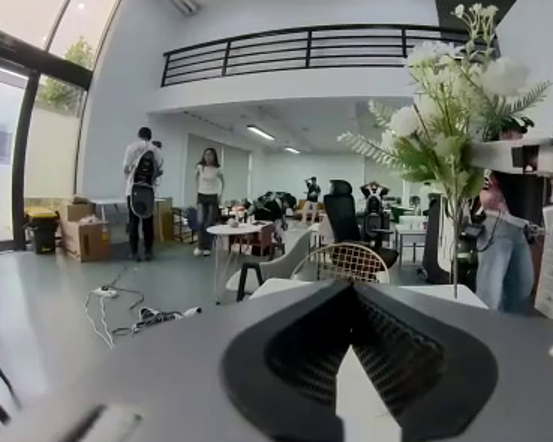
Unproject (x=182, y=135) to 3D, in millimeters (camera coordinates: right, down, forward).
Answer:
(-2269, -1869, 5099)

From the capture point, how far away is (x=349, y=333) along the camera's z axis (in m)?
0.114

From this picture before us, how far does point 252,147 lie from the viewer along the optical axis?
6.982 m

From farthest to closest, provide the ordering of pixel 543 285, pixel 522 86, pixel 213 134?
pixel 213 134 → pixel 543 285 → pixel 522 86

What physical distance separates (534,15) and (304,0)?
3648 mm

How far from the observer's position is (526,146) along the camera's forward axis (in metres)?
0.108

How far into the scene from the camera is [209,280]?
292.0 centimetres

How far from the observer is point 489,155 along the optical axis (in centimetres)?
14.8

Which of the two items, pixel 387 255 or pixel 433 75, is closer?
pixel 433 75

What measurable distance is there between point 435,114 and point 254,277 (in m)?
1.437

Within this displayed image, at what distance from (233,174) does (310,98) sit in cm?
445.2

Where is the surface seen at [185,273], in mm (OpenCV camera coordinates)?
(-1221, 708, 3135)

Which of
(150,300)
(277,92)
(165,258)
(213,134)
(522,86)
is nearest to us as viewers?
(522,86)

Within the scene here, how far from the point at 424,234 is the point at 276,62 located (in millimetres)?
3542

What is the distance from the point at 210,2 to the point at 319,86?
341.6 cm

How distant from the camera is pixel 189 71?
3.862 m

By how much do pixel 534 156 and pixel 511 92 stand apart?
0.227ft

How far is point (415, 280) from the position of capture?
2407 millimetres

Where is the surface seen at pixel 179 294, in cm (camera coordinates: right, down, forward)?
(-103.6, 78.0, 246.1)

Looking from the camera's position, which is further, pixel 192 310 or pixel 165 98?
pixel 165 98

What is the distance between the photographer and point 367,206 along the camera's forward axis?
4466mm

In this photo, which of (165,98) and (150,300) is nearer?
(150,300)

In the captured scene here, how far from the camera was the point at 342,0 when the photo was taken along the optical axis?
8.423 feet
